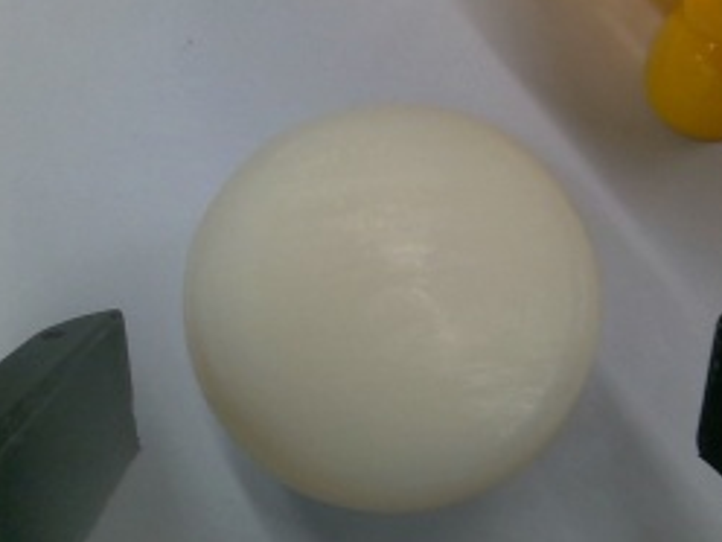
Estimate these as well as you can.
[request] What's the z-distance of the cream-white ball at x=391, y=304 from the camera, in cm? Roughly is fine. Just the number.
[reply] 9
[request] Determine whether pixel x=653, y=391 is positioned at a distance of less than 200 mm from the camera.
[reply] yes
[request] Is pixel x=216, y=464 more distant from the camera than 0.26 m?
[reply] no
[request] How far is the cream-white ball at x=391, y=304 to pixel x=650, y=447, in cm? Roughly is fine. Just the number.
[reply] 7
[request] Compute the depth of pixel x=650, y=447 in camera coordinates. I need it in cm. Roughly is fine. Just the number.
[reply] 12
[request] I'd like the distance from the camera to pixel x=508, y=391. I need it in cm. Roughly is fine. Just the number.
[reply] 9
